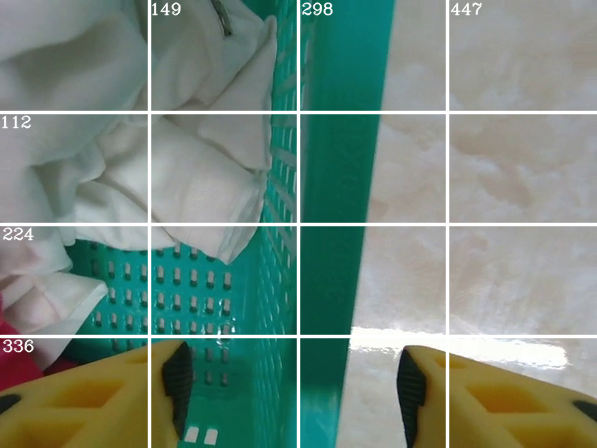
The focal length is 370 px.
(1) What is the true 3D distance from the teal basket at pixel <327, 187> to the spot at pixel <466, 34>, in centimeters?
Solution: 14 cm
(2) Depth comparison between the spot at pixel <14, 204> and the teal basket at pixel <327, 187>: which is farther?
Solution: The spot at pixel <14, 204>
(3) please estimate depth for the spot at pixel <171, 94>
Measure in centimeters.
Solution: 14 cm
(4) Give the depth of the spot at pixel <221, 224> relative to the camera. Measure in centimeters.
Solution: 15 cm
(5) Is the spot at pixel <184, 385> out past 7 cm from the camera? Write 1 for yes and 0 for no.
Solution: 1
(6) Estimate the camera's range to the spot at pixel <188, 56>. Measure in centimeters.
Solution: 13 cm
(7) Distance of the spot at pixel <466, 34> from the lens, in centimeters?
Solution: 16 cm
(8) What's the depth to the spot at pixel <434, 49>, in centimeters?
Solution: 16 cm
